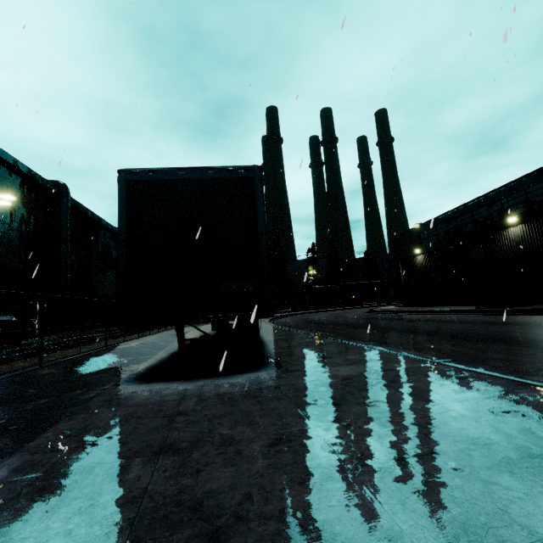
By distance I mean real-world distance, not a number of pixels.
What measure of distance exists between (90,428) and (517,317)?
16.2 meters

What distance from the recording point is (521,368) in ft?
14.7

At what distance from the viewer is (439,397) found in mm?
2793

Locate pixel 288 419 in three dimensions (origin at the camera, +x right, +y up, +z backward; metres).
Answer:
(0.16, -1.39, -2.55)

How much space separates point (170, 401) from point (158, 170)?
156 inches

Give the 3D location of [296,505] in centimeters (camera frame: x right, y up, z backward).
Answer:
(13, -124, -144)

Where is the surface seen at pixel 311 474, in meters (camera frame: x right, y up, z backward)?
(0.25, -1.27, -1.69)

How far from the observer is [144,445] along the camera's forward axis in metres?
2.27

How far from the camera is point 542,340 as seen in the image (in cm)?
667

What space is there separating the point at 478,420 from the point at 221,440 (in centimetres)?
212

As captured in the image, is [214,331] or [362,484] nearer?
[362,484]

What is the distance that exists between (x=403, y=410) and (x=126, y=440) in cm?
252

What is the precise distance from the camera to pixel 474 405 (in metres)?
2.52

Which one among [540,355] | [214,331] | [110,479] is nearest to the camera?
[110,479]

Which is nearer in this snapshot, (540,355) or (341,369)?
(341,369)

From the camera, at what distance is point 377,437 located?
2.09m

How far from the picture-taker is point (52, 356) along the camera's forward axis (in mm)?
9430

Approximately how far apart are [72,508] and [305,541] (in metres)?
1.34

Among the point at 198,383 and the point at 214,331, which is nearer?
the point at 198,383

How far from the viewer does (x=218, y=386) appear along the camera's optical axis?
153 inches

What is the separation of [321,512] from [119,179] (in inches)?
214

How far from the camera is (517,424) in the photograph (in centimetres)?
211

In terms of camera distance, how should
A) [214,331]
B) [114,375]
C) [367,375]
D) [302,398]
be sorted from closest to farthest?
[302,398] → [367,375] → [114,375] → [214,331]
